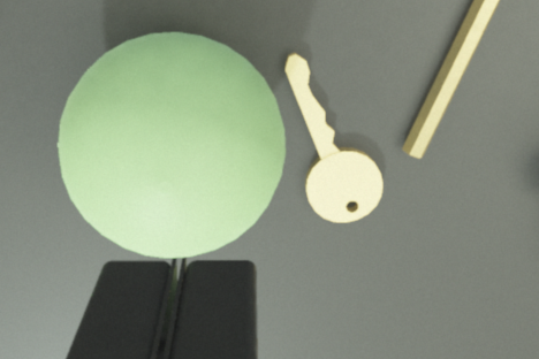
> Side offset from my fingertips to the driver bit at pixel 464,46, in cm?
My estimate is 6.9 cm to the right.
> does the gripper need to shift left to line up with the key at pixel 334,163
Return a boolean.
False
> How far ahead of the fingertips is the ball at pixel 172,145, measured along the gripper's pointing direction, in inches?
2.3 in more.
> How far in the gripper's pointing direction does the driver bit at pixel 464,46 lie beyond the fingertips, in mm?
112 mm along the approach axis.
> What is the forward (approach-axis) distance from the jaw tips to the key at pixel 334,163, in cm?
I'd say 11.3 cm.
